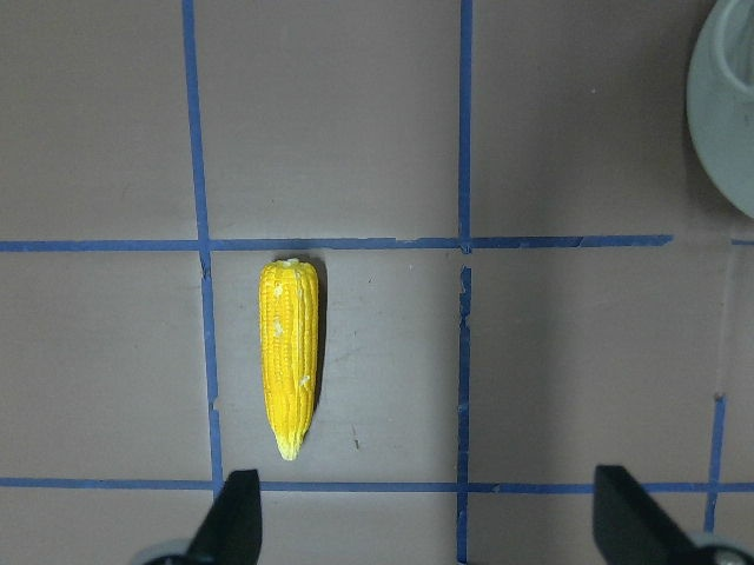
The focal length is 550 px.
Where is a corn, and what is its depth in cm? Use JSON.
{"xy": [289, 291], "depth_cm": 46.6}
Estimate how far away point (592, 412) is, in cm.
52.2
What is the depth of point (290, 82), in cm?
48.2
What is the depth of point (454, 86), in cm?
47.8
